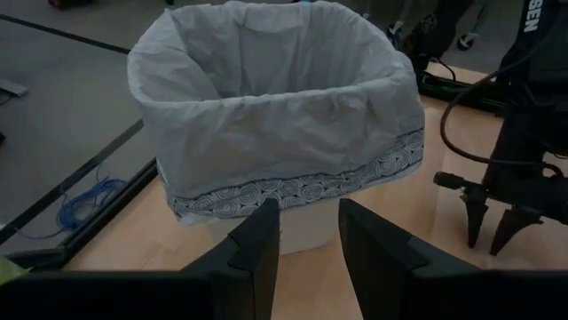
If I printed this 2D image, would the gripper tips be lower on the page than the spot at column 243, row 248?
No.
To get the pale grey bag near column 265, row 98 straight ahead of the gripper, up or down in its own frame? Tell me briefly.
Go up.
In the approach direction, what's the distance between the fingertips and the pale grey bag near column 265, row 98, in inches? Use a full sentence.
Ignoring sideways offset, the pale grey bag near column 265, row 98 is ahead of the fingertips along the gripper's pointing direction by 4.2 in.
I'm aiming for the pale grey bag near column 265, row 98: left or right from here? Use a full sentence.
Relative to the end effector, the pale grey bag near column 265, row 98 falls on the left.
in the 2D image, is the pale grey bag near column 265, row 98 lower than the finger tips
No.
